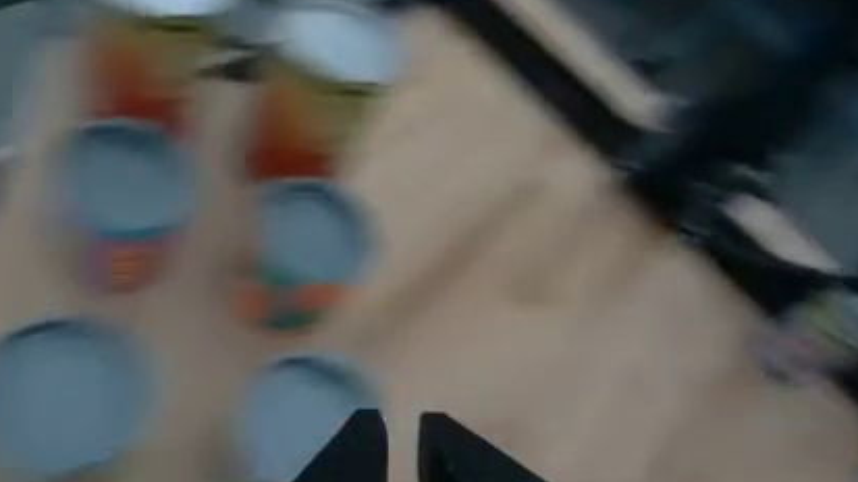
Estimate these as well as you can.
fingertip plane to the corn can located at column 310, row 252: 217 mm
the corn can located at column 310, row 252 side-to-side offset: left 29 mm
